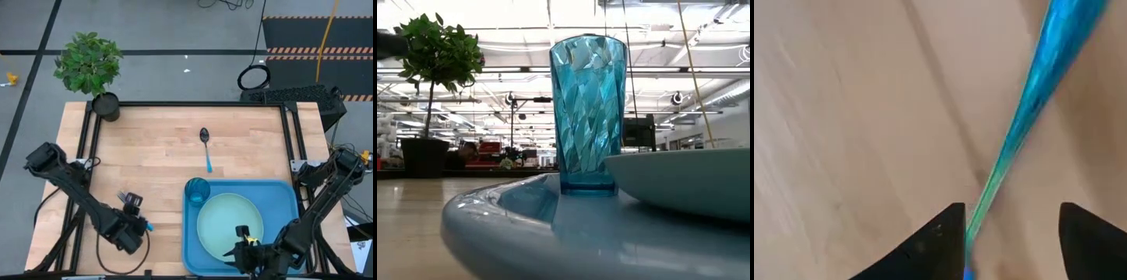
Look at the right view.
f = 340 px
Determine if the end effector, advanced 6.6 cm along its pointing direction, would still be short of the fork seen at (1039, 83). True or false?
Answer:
False.
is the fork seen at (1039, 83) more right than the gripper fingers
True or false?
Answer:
True.
